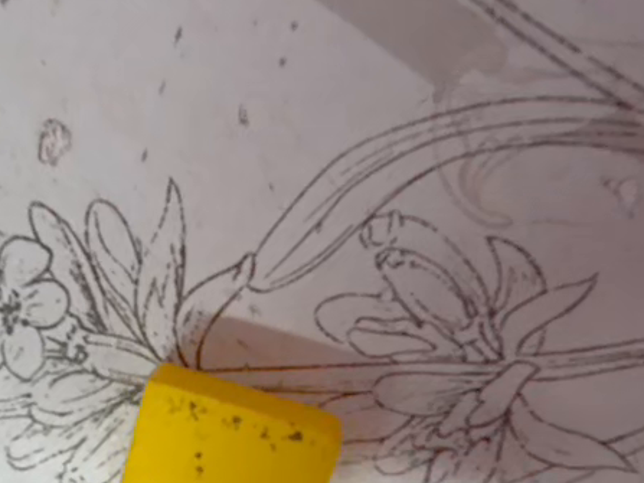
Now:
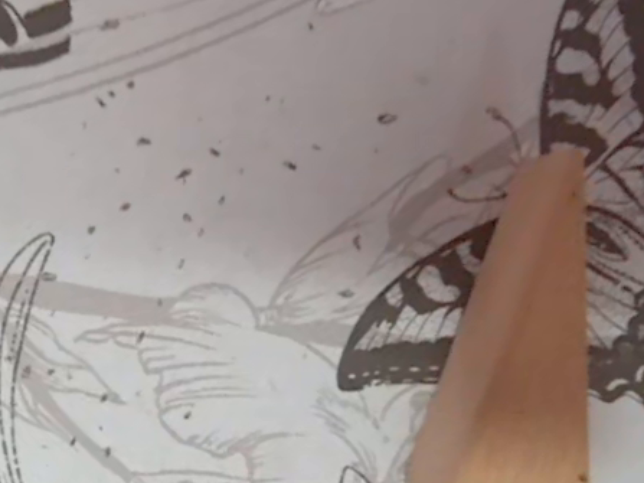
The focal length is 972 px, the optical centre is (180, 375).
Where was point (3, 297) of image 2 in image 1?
out of view
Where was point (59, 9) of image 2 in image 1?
out of view
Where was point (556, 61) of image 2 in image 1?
out of view
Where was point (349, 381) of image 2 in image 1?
out of view
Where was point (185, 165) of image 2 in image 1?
out of view
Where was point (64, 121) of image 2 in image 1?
out of view
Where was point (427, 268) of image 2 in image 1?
out of view
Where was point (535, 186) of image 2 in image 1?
out of view
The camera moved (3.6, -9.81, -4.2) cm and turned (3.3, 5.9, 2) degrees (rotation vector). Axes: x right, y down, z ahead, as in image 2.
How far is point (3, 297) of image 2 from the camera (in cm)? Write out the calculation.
Match in image 1: out of view, so can't triangulate
Depth by eye ≈ 18.5 cm
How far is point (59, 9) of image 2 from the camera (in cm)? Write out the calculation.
Match in image 1: out of view, so can't triangulate
Depth by eye ≈ 17.9 cm
